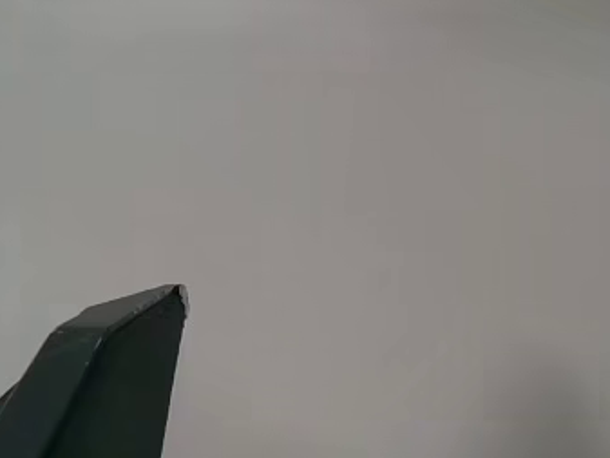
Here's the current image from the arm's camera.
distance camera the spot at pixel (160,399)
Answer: 0.091 meters
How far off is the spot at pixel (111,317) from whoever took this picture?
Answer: 0.082 meters
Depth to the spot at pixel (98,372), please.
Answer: 0.071 meters
